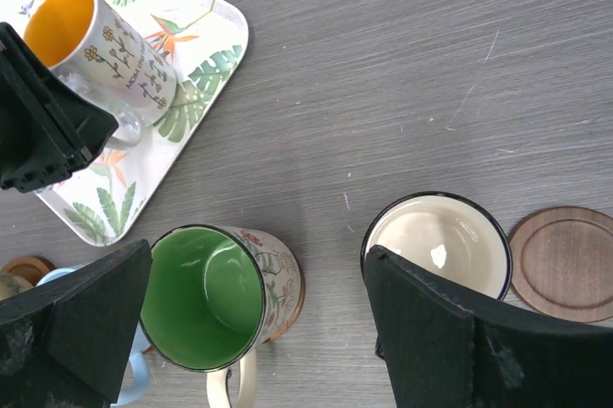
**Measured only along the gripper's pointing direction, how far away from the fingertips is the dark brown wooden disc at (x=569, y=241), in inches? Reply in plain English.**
Projected onto the approach axis, the distance from the fingertips to the dark brown wooden disc at (x=569, y=241) comes to 3 inches.

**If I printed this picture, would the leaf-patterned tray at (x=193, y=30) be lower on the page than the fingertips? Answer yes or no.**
No.

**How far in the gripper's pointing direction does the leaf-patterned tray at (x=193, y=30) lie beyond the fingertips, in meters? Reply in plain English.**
Measured along the approach axis, the fingertips are short of the leaf-patterned tray at (x=193, y=30) by 0.34 meters.

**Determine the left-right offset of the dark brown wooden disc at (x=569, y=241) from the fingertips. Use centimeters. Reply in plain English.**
Taken left-right from the claw, the dark brown wooden disc at (x=569, y=241) is located 24 centimeters to the right.

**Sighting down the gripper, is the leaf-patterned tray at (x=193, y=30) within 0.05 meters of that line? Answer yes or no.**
no

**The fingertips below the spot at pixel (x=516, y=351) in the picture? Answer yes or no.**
No.

